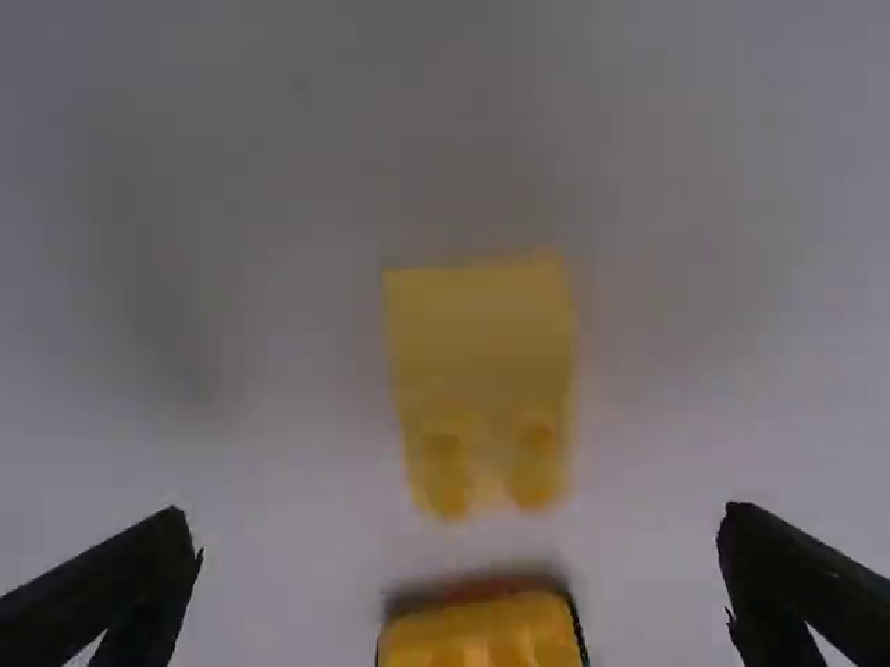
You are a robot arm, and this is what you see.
What is the forward (approach-axis) distance from the jaw tips to the yellow block located at column 480, row 375? A rough figure will do.
21 millimetres
What vertical offset, in the gripper frame, lies between the yellow block located at column 480, row 375 and the gripper's approach axis? A rough figure will do.
20 millimetres up
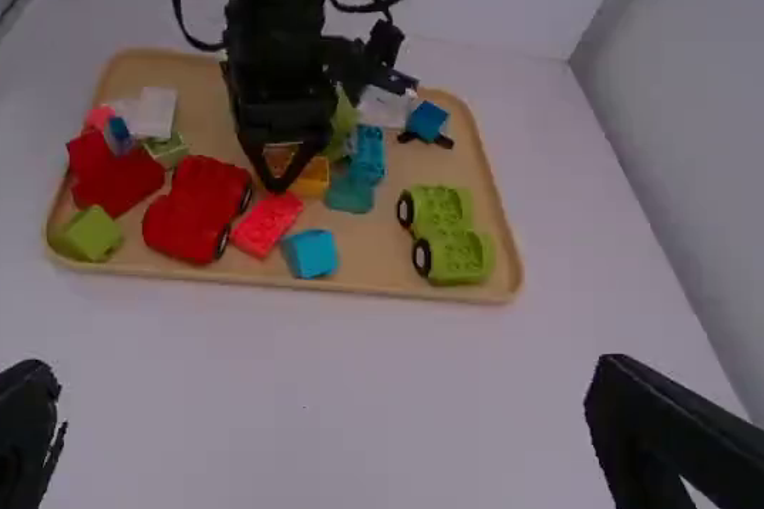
What is the forward (approach-axis) distance from the jaw tips to the parts tray located at column 377, row 249? A rough figure will do.
321 millimetres
